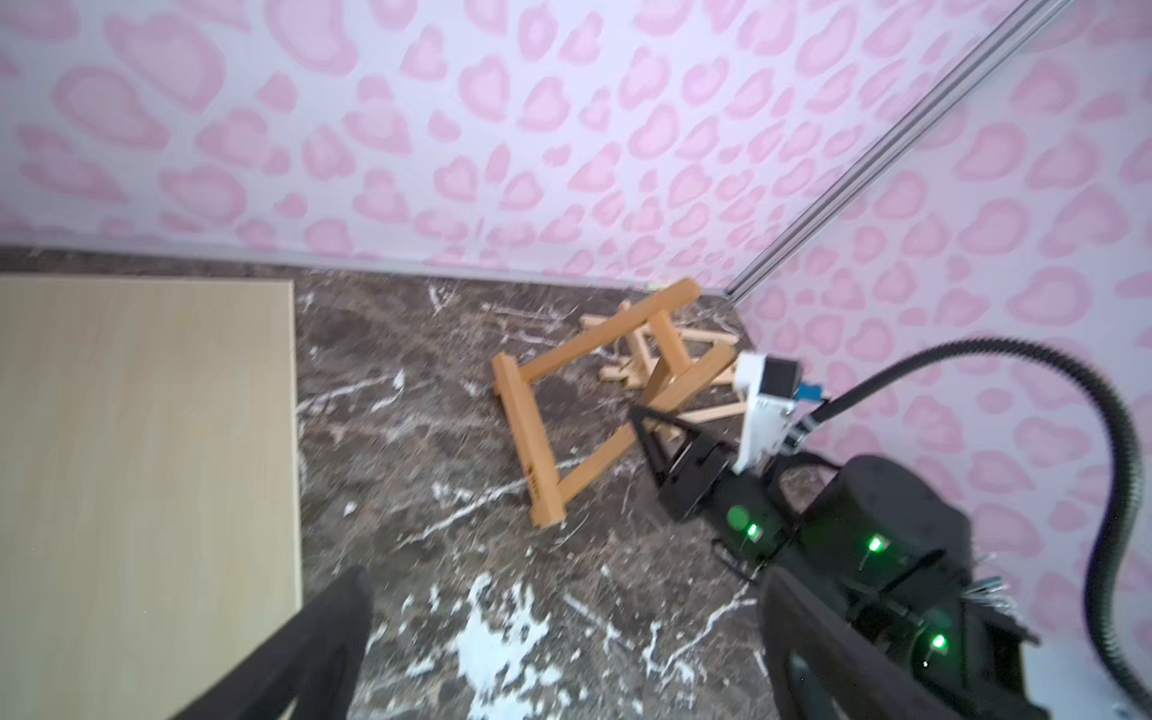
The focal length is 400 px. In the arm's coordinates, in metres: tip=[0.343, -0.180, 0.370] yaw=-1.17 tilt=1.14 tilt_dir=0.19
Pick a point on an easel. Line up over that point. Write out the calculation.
Easel: at (678, 378)
Spot straight below the gripper: (397, 650)
Gap right in the image ≈ 0.186 m
Gap up in the image ≈ 0.192 m
Image right, in the arm's axes = (cos(yaw), sin(yaw)) = (cos(-1.17), sin(-1.17)) = (0.390, -0.921)
Image up, in the arm's axes = (-sin(yaw), cos(yaw)) = (0.921, 0.390)
Move = gap right × image right + gap up × image up = 0.186 × (0.390, -0.921) + 0.192 × (0.921, 0.390) = (0.249, -0.096) m
Goal = tip + move = (0.343, -0.180) + (0.249, -0.096) = (0.592, -0.276) m
Distance to move = √(0.249² + (-0.096)²) = 0.267 m
Lined up already (within 0.02 m)? 0.267 ≥ 0.02, so no
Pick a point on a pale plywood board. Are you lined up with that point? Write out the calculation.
Pale plywood board: at (150, 503)
Spot straight below the gripper: (397, 650)
Gap right in the image ≈ -0.217 m
Gap up in the image ≈ 0.092 m
Image right, in the arm's axes = (cos(yaw), sin(yaw)) = (cos(-1.17), sin(-1.17)) = (0.390, -0.921)
Image up, in the arm's axes = (-sin(yaw), cos(yaw)) = (0.921, 0.390)
Move = gap right × image right + gap up × image up = -0.217 × (0.390, -0.921) + 0.092 × (0.921, 0.390) = (0.000, 0.236) m
Goal = tip + move = (0.343, -0.180) + (0.000, 0.236) = (0.343, 0.056) m
Distance to move = √(0.000² + 0.236²) = 0.236 m
Lined up (within 0.02 m)? 0.236 ≥ 0.02, so no
